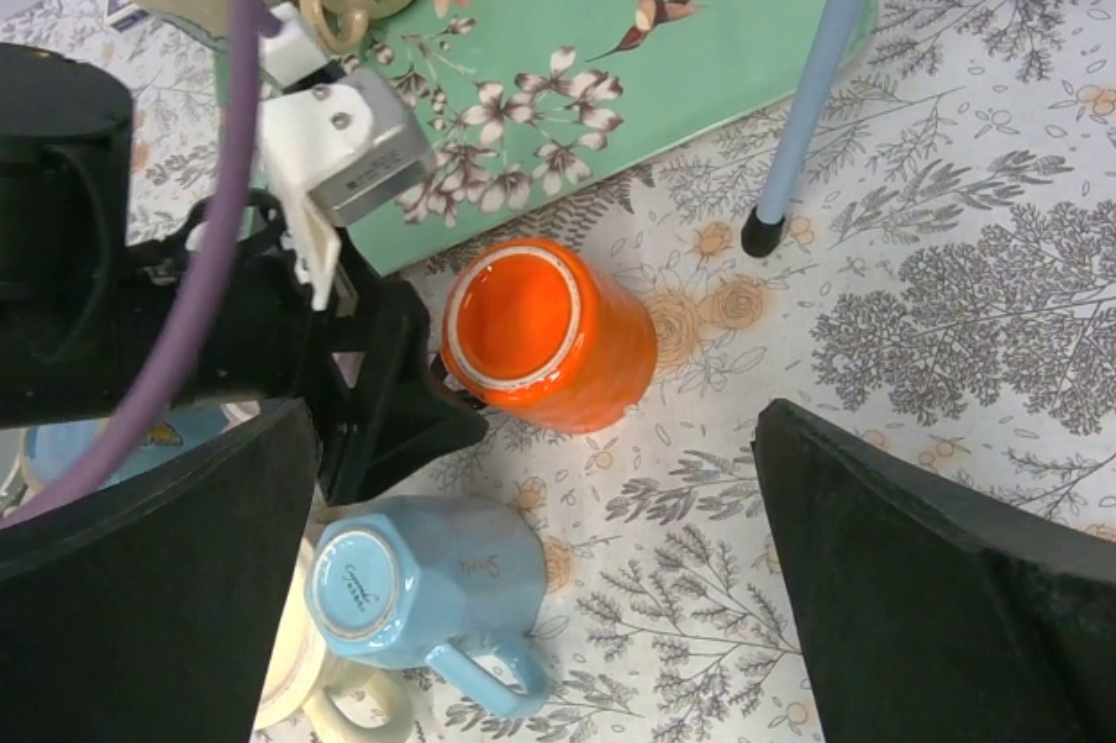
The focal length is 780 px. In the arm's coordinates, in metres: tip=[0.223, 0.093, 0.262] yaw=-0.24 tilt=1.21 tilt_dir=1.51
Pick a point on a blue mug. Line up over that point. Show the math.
Blue mug: pixel (427, 581)
Spot straight below the gripper: (767, 500)
Gap right in the image: about -0.126 m
Gap up in the image: about -0.036 m
Image right, in the arm's axes = (cos(yaw), sin(yaw)) = (cos(-0.24), sin(-0.24)) = (0.971, -0.238)
Image up, in the arm's axes = (-sin(yaw), cos(yaw)) = (0.238, 0.971)
Move = gap right * image right + gap up * image up = -0.126 * (0.971, -0.238) + (-0.036) * (0.238, 0.971) = (-0.131, -0.005) m
Goal = tip + move = (0.223, 0.093) + (-0.131, -0.005) = (0.092, 0.088) m
Distance to move = sqrt((-0.131)^2 + (-0.005)^2) = 0.131 m
Already lined up (within 0.02 m)? 0.131 >= 0.02, so no
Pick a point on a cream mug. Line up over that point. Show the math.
Cream mug: pixel (311, 679)
Spot straight below the gripper: (767, 500)
Gap right in the image: about -0.203 m
Gap up in the image: about -0.083 m
Image right, in the arm's axes = (cos(yaw), sin(yaw)) = (cos(-0.24), sin(-0.24)) = (0.971, -0.238)
Image up, in the arm's axes = (-sin(yaw), cos(yaw)) = (0.238, 0.971)
Move = gap right * image right + gap up * image up = -0.203 * (0.971, -0.238) + (-0.083) * (0.238, 0.971) = (-0.217, -0.032) m
Goal = tip + move = (0.223, 0.093) + (-0.217, -0.032) = (0.006, 0.061) m
Distance to move = sqrt((-0.217)^2 + (-0.032)^2) = 0.219 m
Already lined up (within 0.02 m)? 0.219 >= 0.02, so no
